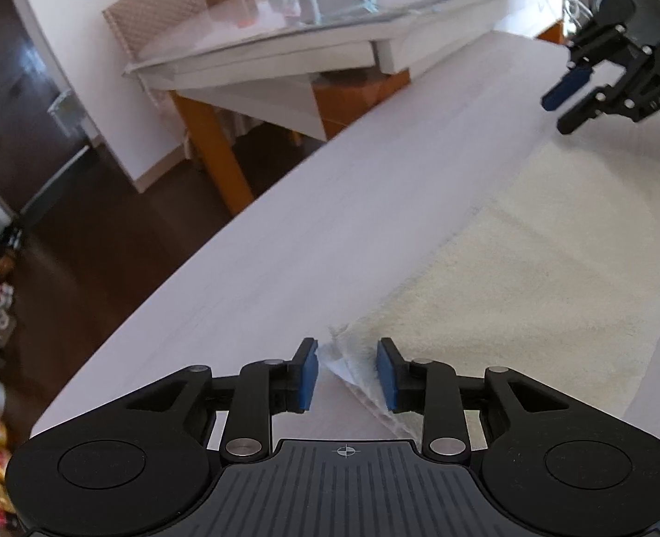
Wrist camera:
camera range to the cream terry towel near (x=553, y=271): 7.0in
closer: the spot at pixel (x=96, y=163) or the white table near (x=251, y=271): the white table near (x=251, y=271)
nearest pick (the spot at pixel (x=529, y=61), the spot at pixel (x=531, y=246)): the spot at pixel (x=531, y=246)
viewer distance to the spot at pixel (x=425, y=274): 8.0in
